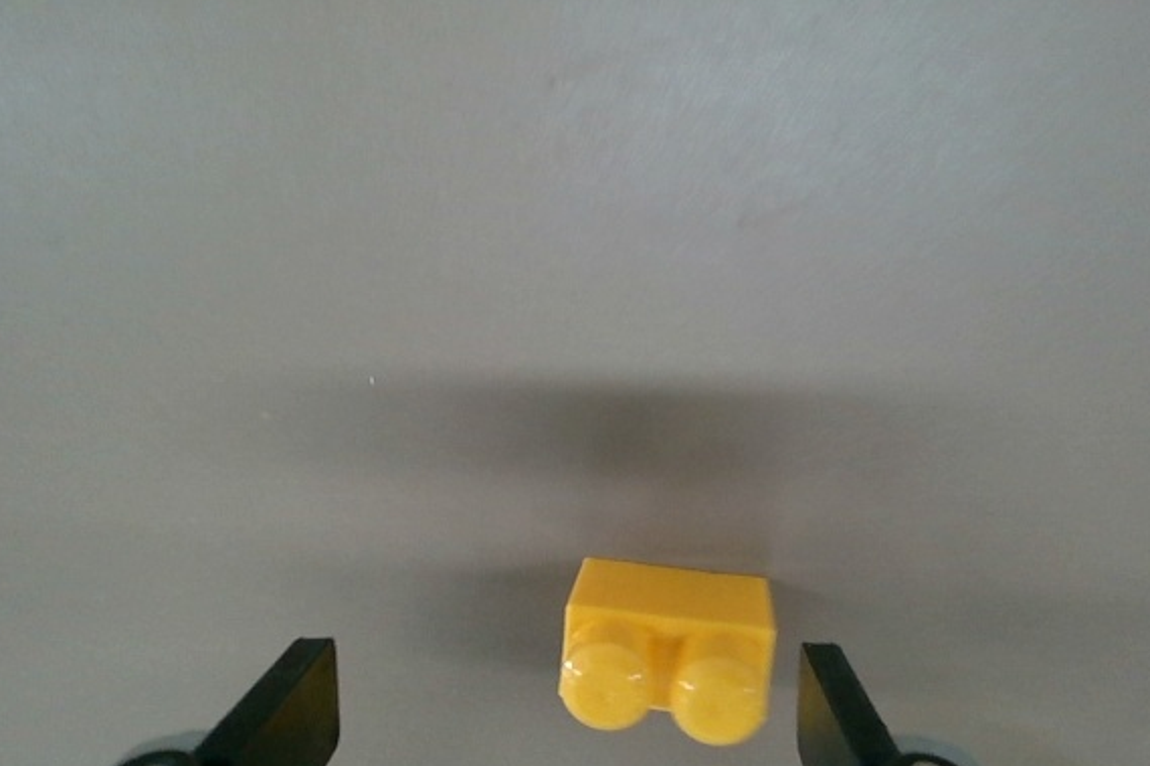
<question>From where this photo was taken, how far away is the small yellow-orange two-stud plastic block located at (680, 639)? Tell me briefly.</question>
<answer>Maybe 22.7cm.</answer>
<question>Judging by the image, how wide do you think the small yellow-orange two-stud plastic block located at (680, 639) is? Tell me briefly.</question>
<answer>Best guess: 6.0cm.</answer>
